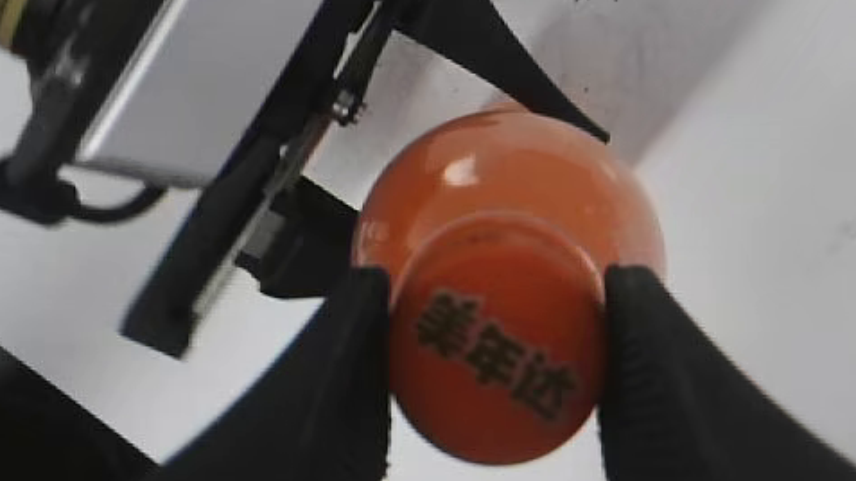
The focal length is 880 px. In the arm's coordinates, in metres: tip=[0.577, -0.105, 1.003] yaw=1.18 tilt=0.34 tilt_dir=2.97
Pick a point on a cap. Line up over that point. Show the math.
Cap: at (496, 374)
Spot straight below the gripper: (499, 341)
Offset right in the image ≈ 0.000 m
Offset up in the image ≈ -0.002 m
Image right, in the arm's axes = (cos(yaw), sin(yaw)) = (cos(1.18), sin(1.18)) = (0.381, 0.925)
Image up, in the arm's axes = (-sin(yaw), cos(yaw)) = (-0.925, 0.381)
Move = offset right × image right + offset up × image up = 0.000 × (0.381, 0.925) + (-0.002) × (-0.925, 0.381) = (0.002, -0.001) m
Goal = tip + move = (0.577, -0.105) + (0.002, -0.001) = (0.579, -0.106) m
Distance to move = √(0.002² + (-0.001)²) = 0.002 m
Lined up before the move (within 0.02 m)? 0.002 < 0.02, so yes
